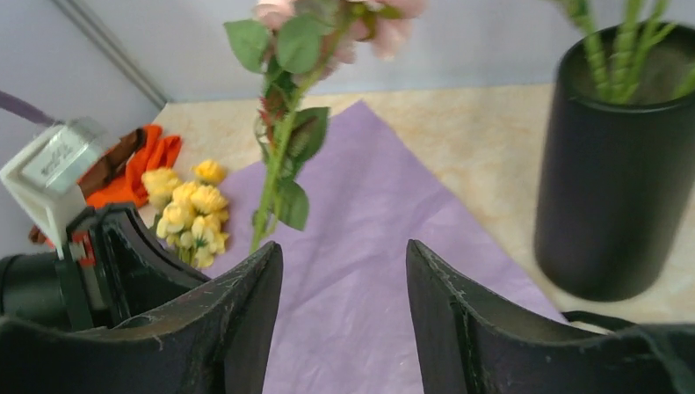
- I'd like to know the distance between the spot at pixel (78,85) and the spot at pixel (332,150). I need it in centimetres. Round it. Spell it out.
- fifty-six centimetres
- Estimate the camera's range to the spot at pixel (600,259). I need it in centimetres. Round it. Spell it out.
- twenty-seven centimetres
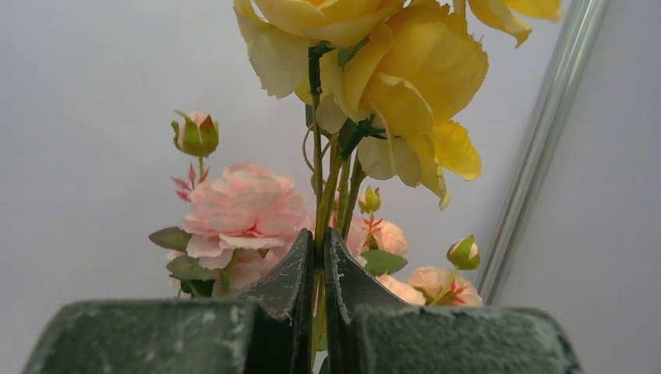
- I'd like to know the distance between the spot at pixel (502,108) and the spot at pixel (482,318). I need it in centimetres. Round it. Spell it out.
- fifty-nine centimetres
- Estimate the camera's range to the spot at pixel (376,136). I need it in centimetres. Round it. Spell it out.
- eleven centimetres
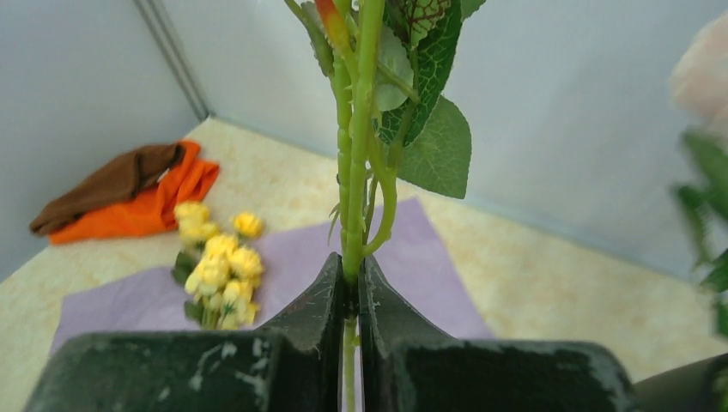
- I'd like to know the distance between the spot at pixel (307,386) and the spot at pixel (65,67). I need it in centimetres. Round it. Spell it out.
- seventy-six centimetres
- Estimate the camera's range to the spot at pixel (153,220). I need it in centimetres. Round it. Spell it out.
- fifty-seven centimetres
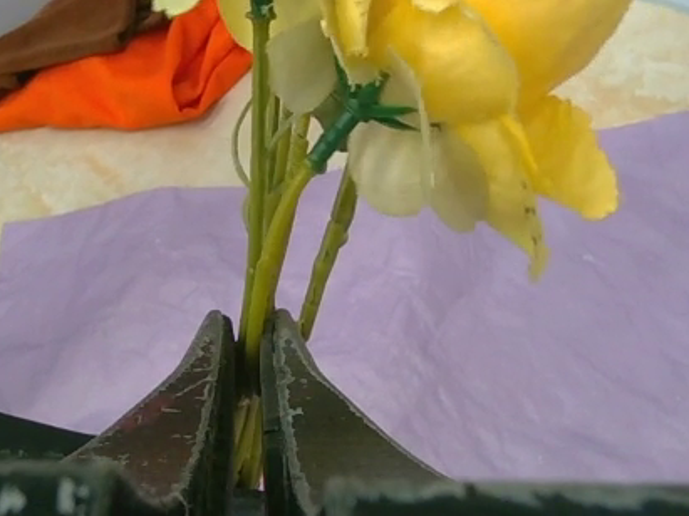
- I'd like to know the distance between the spot at pixel (119,330) and the spot at pixel (326,359). I need it in centimetres. Round it. Spell it out.
- fourteen centimetres
- Estimate the camera's range to the spot at pixel (359,498). I need it in centimetres. Round it. Spell it out.
- three centimetres
